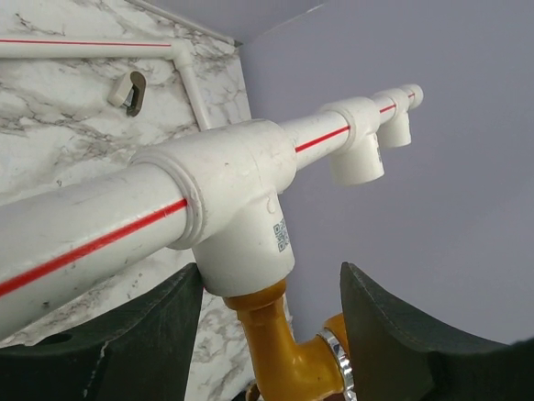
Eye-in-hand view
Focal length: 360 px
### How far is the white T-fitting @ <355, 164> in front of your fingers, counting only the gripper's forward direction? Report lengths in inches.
4.1 in forward.

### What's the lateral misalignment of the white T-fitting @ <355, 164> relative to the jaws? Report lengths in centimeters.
5.1 cm to the right or so.

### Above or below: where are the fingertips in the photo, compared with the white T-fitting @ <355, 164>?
In the photo, the fingertips are below the white T-fitting @ <355, 164>.

